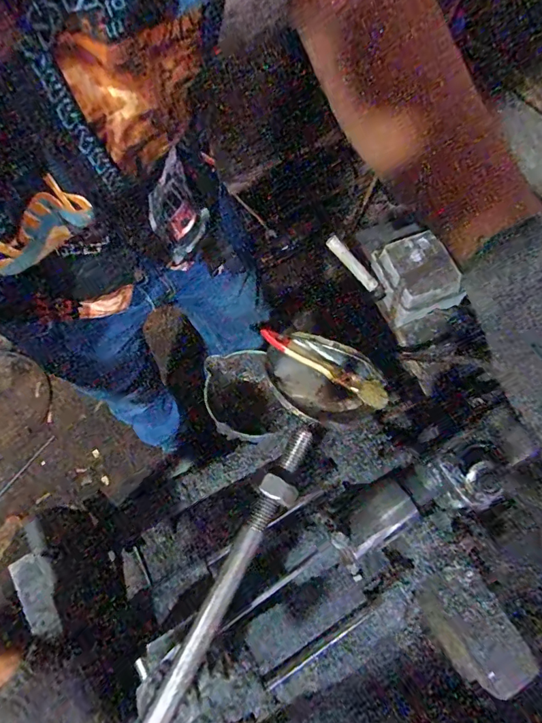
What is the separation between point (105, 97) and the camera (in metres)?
0.25

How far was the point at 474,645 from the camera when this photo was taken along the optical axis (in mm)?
489

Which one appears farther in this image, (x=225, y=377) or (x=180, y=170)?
(x=225, y=377)

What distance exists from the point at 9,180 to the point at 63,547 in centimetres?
41.6

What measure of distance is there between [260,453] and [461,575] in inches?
11.35

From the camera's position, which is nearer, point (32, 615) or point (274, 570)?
point (32, 615)

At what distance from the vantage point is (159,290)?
1.906 ft

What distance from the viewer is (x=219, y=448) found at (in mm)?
647

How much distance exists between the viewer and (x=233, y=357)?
24.25 inches

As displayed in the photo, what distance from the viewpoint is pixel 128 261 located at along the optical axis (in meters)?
0.47

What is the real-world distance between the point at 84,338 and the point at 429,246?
0.51 meters

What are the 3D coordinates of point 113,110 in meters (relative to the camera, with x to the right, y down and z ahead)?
(-0.093, -0.148, 0.264)

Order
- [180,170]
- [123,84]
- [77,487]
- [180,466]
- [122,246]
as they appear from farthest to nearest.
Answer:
[180,466], [77,487], [180,170], [122,246], [123,84]

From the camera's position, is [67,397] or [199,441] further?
[199,441]

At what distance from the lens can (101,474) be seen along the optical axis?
0.58m

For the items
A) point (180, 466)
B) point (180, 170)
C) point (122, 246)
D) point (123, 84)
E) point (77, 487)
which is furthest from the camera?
point (180, 466)

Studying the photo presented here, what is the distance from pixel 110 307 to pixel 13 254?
0.20m

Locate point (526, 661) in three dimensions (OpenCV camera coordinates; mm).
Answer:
(270, 317, 473)

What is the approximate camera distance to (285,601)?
0.58 m

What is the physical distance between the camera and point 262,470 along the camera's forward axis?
0.63m

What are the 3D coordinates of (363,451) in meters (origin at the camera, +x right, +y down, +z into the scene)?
(0.112, 0.108, 0.542)

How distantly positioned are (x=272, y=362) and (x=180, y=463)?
200 millimetres

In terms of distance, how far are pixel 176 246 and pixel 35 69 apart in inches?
11.82
